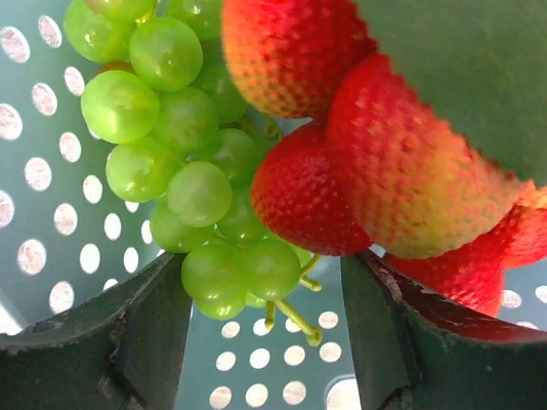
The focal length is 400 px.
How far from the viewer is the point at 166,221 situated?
0.121m

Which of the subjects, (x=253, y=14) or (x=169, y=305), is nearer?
(x=253, y=14)

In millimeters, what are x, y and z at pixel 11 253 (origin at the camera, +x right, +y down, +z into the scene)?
(-59, 11, 90)

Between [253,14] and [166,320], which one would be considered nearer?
[253,14]

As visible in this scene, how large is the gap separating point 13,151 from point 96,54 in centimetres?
3.9

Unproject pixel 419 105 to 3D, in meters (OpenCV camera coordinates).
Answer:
(0.025, -0.017, 0.069)

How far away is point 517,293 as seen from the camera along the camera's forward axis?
6.19 inches

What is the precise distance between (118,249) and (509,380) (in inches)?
4.48

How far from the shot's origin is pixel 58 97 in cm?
10.8

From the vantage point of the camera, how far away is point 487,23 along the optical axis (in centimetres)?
6.1

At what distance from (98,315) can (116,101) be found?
5.3cm

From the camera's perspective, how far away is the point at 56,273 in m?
0.102

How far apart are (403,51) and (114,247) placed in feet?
0.339

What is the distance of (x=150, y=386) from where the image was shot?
0.094m

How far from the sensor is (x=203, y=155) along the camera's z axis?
124mm

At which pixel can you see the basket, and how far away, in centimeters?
(20,155), 9.4 centimeters

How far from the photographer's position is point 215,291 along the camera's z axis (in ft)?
0.390

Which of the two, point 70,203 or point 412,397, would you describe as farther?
point 70,203
